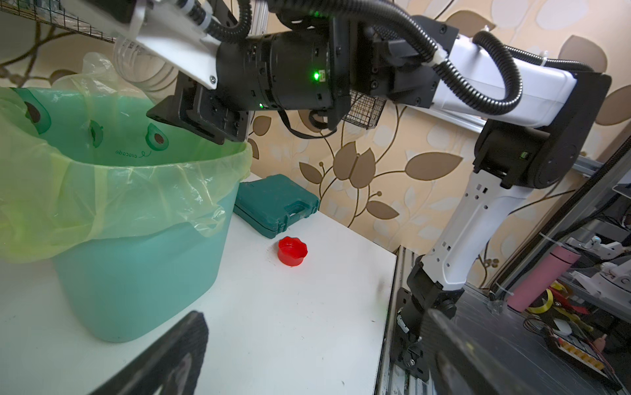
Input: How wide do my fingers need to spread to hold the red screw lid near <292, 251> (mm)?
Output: ~72 mm
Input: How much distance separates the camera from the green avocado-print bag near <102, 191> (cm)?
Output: ~18.0 cm
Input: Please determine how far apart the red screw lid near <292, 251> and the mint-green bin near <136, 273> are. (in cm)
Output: ~33.6 cm
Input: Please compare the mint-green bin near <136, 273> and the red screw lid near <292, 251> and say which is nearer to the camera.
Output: the mint-green bin
